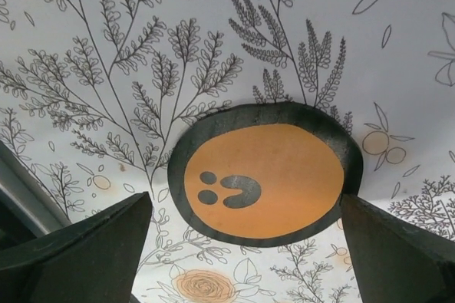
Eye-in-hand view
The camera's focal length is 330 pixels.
What's the depth of the black-rimmed orange coaster at [267, 159] in this frame, in centimeters? Number only.
=> 14.3
The black-rimmed orange coaster at [267, 159]: how wide, in centimeters? Number only.
=> 8.9
